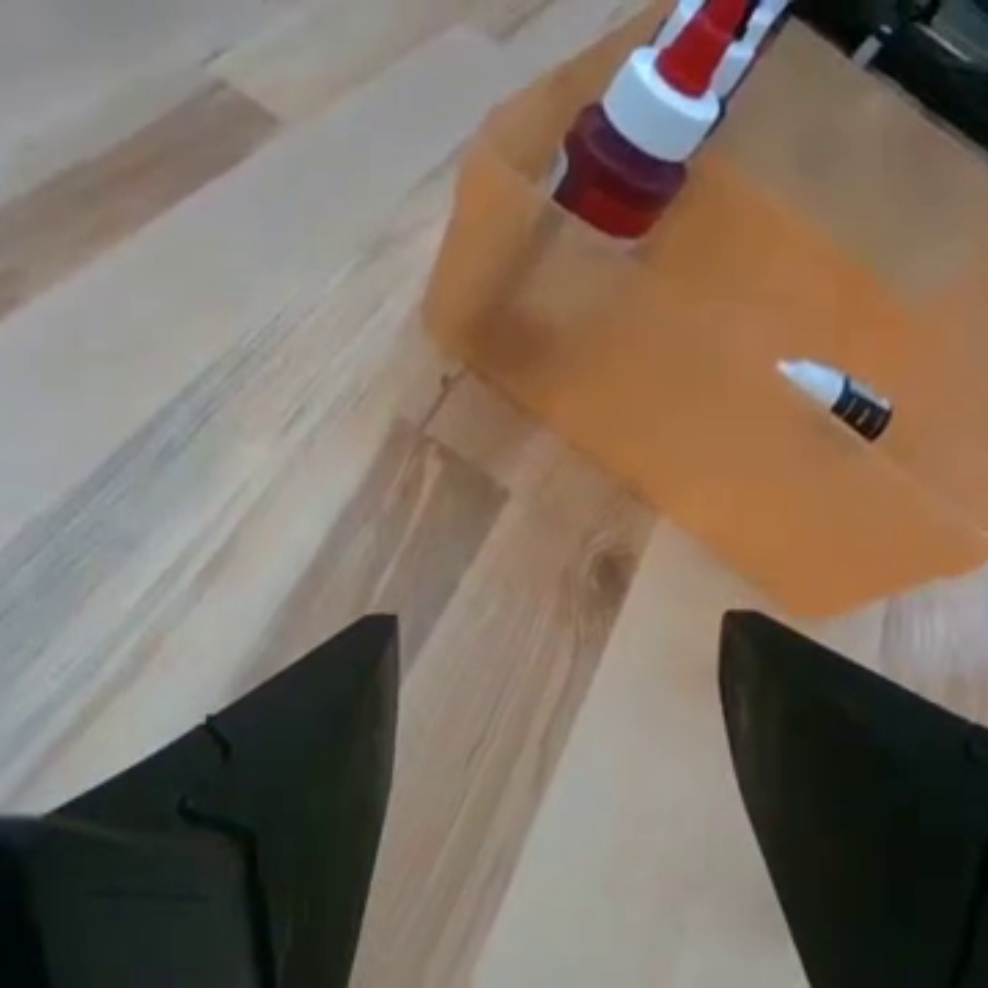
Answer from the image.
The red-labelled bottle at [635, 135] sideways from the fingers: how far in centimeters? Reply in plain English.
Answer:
2.7 cm to the right, roughly.
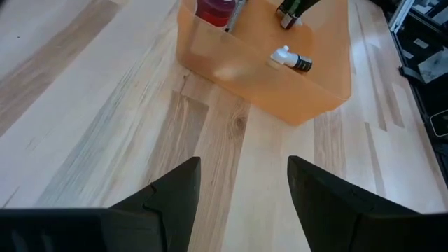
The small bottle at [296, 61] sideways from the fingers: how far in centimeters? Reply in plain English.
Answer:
8.6 cm to the right, roughly.
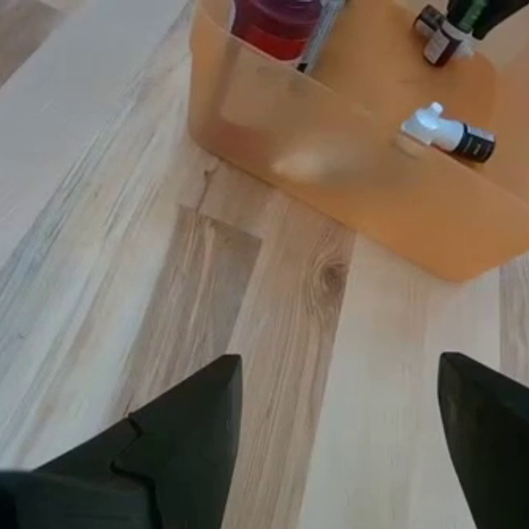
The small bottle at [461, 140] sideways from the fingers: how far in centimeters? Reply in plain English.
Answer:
8.7 cm to the right, roughly.
